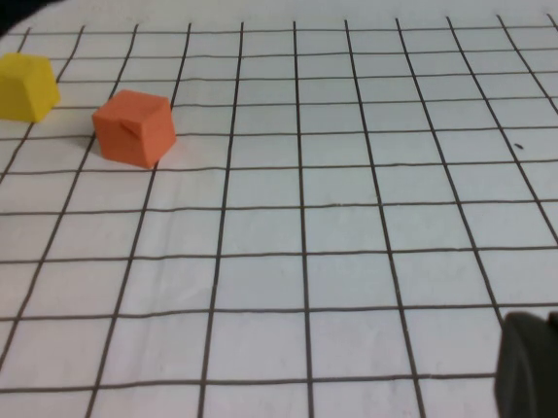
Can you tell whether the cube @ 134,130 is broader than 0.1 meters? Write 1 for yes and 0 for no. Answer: 0
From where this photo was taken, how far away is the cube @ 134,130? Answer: 0.318 meters
